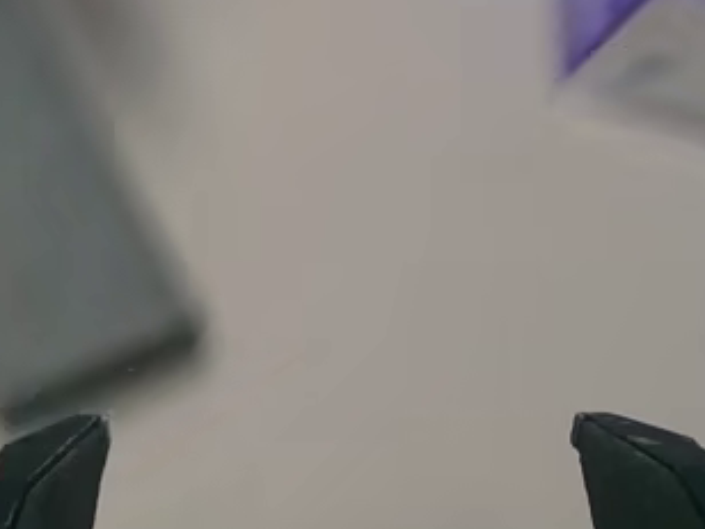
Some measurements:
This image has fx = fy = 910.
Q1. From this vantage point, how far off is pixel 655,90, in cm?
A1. Looks like 33.7 centimeters.

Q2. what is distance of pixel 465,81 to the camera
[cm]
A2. Roughly 32.5 centimeters from the viewpoint.

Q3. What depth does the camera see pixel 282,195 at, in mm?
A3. About 277 millimeters from the camera.

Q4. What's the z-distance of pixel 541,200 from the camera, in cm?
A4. 31.3 centimeters, roughly.

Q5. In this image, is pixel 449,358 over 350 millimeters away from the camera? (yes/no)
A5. no

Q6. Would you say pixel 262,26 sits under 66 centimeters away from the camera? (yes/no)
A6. yes

